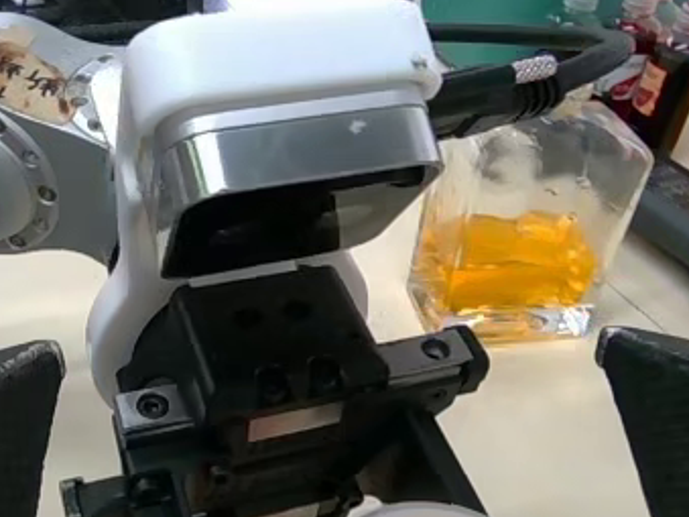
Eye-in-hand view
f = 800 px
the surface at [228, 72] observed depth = 11.0 cm
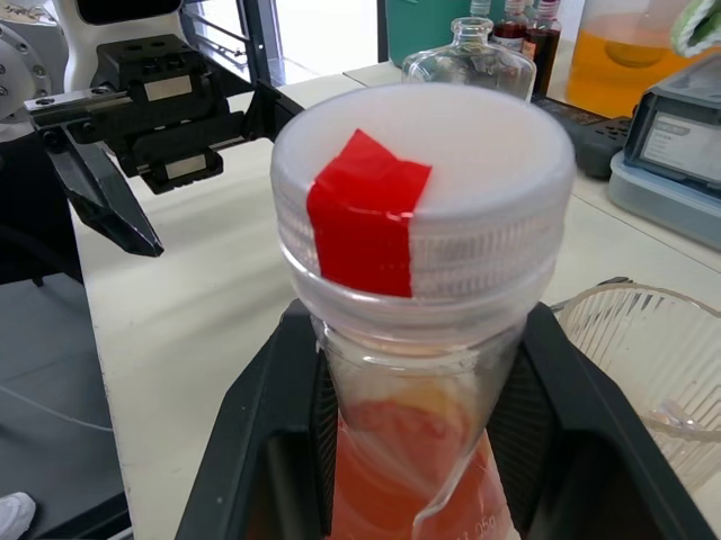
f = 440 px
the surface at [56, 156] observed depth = 15.9 cm
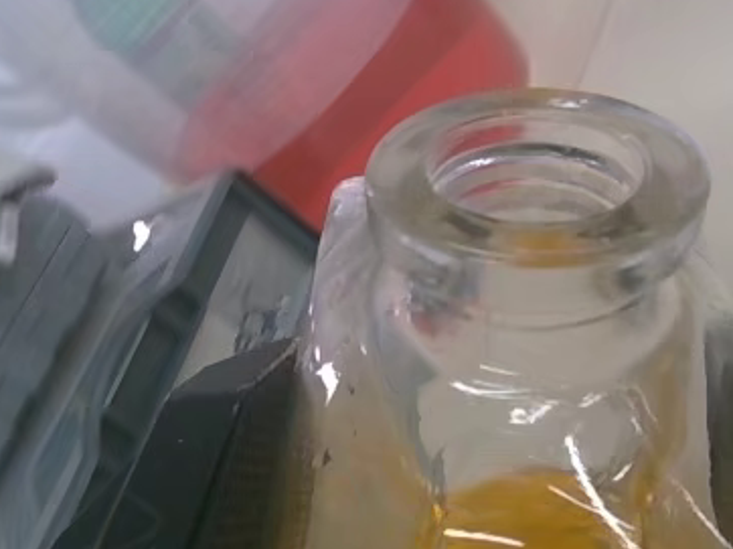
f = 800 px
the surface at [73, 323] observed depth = 28.9 cm
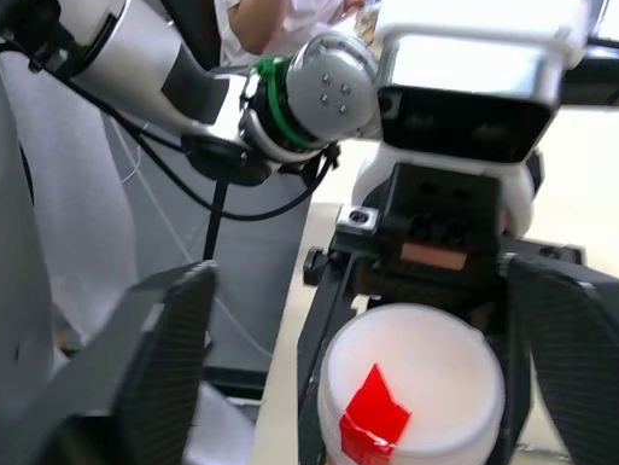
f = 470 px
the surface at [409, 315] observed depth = 11.2 cm
